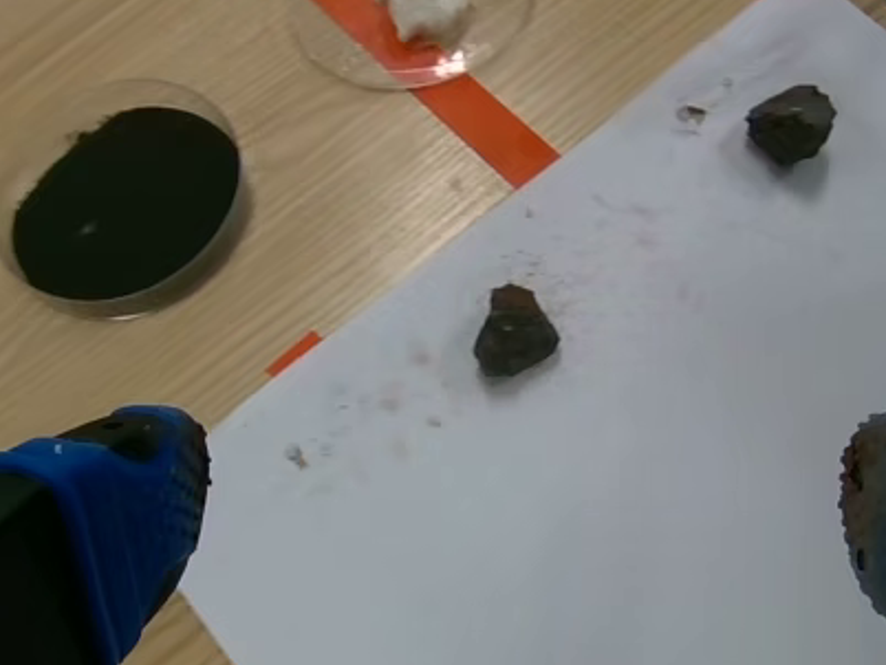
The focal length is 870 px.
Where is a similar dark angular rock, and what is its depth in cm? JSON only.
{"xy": [792, 124], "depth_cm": 27.2}
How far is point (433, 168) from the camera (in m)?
0.298
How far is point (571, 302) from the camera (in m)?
0.276
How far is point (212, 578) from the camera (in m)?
0.257
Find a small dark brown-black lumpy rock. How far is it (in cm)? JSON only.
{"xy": [512, 331], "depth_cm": 25.6}
